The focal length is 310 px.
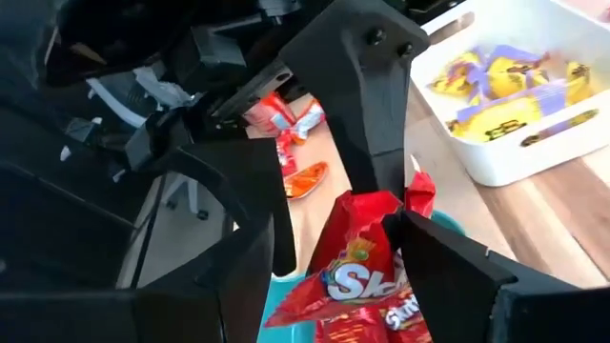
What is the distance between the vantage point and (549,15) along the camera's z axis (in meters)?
0.296

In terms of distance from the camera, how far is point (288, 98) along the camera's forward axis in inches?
22.12

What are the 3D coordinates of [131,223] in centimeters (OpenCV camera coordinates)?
(-125.0, 36.0, 213.4)

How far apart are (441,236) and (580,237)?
0.244m

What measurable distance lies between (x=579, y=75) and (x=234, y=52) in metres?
0.308

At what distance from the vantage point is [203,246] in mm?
1723

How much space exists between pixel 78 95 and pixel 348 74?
226.7 cm

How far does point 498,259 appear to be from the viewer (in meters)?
0.070

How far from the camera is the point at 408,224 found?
0.318 feet

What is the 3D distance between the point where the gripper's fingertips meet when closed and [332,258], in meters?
0.013

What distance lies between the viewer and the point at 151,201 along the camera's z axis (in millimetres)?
2277

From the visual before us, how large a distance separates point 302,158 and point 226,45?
35.0cm

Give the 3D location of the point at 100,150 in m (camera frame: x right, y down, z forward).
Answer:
(-0.397, -0.041, 0.579)

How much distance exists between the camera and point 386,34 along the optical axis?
0.097 meters

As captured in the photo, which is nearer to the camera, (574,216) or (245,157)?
(245,157)

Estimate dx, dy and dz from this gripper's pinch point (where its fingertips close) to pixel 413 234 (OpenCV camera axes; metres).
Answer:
(0.020, 0.000, -0.017)

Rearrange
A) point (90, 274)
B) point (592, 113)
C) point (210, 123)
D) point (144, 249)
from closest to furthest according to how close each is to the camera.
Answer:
1. point (210, 123)
2. point (592, 113)
3. point (90, 274)
4. point (144, 249)

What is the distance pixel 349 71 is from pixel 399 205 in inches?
1.87

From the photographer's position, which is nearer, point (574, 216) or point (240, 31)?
point (240, 31)

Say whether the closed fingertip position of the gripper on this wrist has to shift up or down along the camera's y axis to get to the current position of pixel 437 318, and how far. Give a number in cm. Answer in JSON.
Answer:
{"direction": "down", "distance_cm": 2.0}

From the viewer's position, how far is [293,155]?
46.8 centimetres

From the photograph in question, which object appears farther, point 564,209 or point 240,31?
point 564,209

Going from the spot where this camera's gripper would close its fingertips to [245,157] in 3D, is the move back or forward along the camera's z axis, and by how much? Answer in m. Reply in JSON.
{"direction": "forward", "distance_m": 0.048}

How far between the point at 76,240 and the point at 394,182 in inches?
86.91

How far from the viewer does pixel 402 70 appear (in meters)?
0.119

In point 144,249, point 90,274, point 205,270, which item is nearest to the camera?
point 205,270

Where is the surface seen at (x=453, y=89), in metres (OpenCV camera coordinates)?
(0.166, -0.096, 0.359)
